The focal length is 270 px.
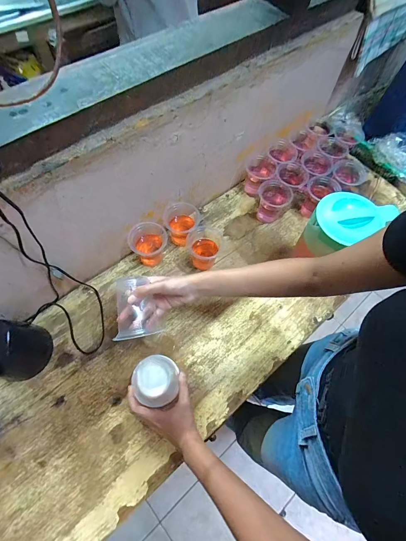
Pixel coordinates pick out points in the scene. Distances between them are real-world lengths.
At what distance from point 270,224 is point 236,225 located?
0.312 ft

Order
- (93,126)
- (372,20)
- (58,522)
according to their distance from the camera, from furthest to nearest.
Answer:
(372,20) > (58,522) > (93,126)

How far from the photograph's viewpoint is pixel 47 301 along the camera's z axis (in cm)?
61.2

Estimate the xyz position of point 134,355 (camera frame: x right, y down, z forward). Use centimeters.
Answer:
(-15.1, 18.9, 59.8)

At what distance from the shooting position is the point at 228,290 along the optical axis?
1.528ft

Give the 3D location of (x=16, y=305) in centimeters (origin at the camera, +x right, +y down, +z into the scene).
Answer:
(-38.9, 7.3, 56.2)

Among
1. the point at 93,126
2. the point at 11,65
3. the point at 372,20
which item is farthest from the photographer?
the point at 11,65

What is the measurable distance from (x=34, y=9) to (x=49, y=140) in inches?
47.30

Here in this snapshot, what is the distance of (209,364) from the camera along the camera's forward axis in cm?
59.6

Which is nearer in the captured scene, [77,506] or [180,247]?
[77,506]

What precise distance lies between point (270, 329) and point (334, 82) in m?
0.698

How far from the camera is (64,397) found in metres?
0.557

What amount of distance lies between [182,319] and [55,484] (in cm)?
38.0

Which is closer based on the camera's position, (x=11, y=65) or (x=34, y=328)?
(x=34, y=328)

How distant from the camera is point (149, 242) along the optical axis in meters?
0.676

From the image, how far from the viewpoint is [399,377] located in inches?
8.59

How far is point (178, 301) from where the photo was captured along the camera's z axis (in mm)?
493

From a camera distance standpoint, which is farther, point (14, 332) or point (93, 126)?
point (14, 332)

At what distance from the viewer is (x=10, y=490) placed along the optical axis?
487mm

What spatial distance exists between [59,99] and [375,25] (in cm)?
78.1

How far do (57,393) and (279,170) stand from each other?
29.89 inches

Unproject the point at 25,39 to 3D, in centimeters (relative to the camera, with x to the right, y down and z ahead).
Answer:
(-71.5, -93.0, 108.6)

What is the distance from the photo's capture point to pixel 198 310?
65.0cm
